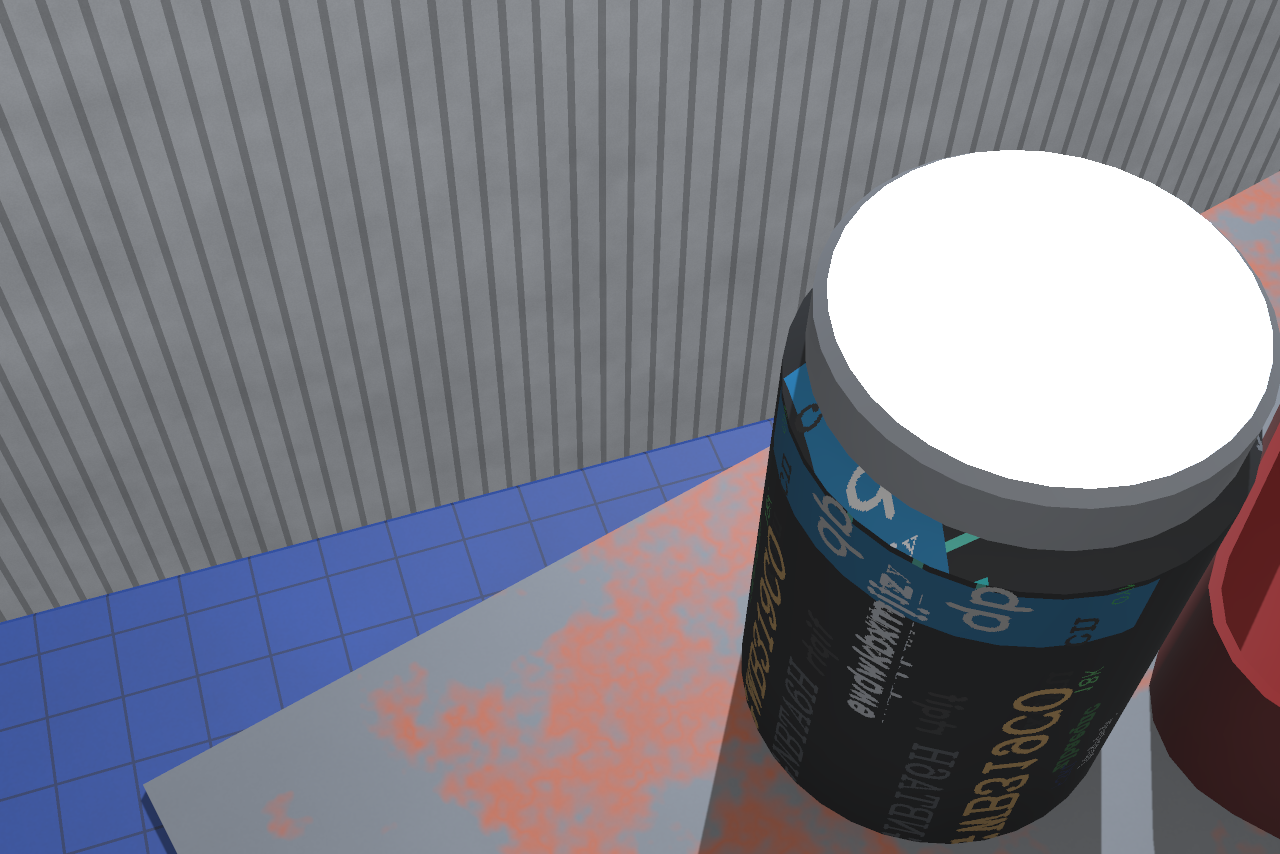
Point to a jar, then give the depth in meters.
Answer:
[995,483], 0.220 meters

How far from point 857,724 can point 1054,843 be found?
6.3 cm

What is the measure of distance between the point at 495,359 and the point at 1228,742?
25.27 inches

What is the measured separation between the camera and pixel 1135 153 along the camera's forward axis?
0.953 m

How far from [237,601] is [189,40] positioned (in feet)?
1.303

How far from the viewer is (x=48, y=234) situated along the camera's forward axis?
73.1 centimetres

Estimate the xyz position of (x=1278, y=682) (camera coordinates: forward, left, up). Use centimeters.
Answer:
(33.4, -13.4, -5.4)

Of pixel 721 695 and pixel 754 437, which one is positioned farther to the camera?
pixel 754 437

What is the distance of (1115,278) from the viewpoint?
241 millimetres

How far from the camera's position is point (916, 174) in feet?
0.832

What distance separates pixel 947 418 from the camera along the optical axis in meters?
0.225

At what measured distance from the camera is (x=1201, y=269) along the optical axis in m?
0.243

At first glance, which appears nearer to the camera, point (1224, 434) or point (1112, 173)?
point (1224, 434)

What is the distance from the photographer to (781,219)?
89.4cm

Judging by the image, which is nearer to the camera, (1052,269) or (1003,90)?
(1052,269)

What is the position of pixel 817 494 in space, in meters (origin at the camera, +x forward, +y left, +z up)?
(0.246, -0.027, -0.010)

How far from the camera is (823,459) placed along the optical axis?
24.3 cm

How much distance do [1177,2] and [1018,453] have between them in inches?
28.32
